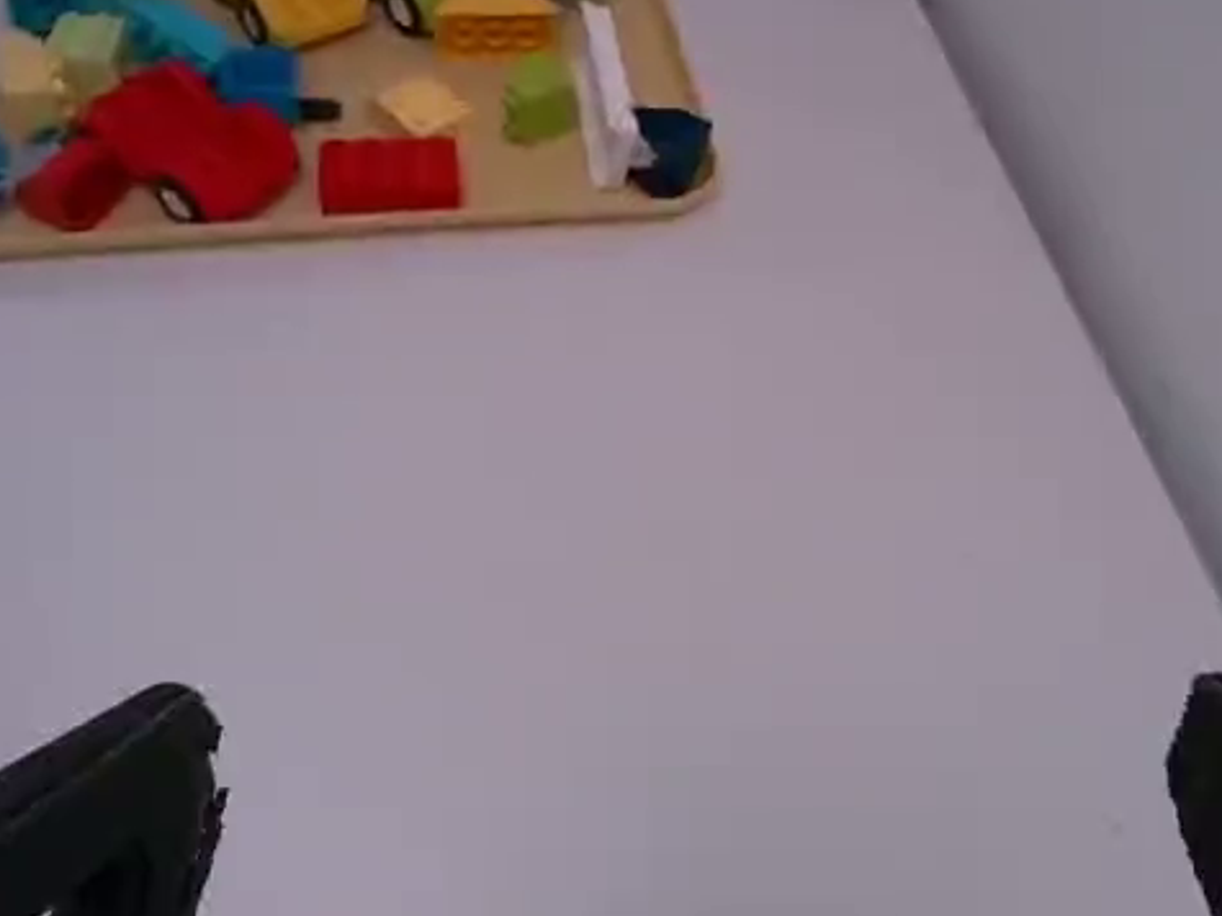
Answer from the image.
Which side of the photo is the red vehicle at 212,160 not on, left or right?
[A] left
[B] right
[B]
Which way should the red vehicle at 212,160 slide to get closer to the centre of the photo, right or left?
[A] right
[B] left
[A]
